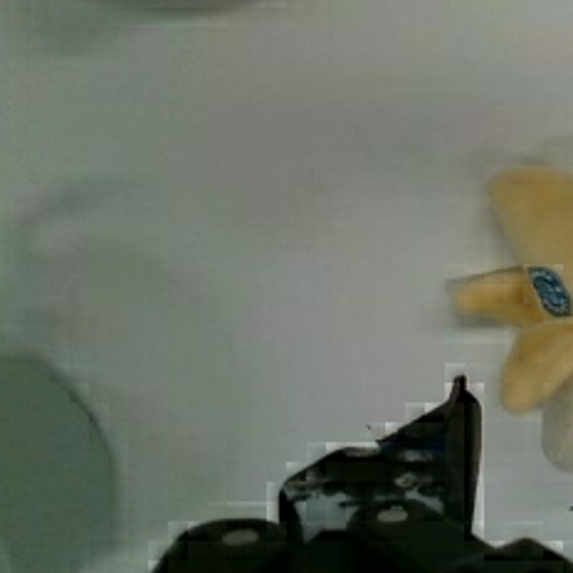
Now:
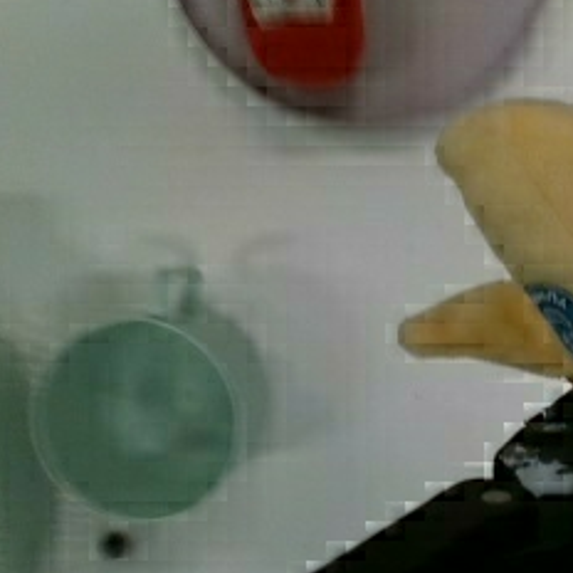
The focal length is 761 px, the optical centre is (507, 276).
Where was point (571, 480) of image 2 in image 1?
on the gripper
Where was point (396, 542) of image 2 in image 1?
on the gripper
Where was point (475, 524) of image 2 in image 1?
on the gripper
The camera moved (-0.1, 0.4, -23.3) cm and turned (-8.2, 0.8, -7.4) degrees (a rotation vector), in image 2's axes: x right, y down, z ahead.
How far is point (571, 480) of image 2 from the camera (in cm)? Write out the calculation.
Same point in image 1: it moves with the camera, so can't triangulate
Depth ≈ 11.4 cm
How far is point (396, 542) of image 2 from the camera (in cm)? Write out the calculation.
Same point in image 1: it moves with the camera, so can't triangulate
Depth ≈ 9.6 cm
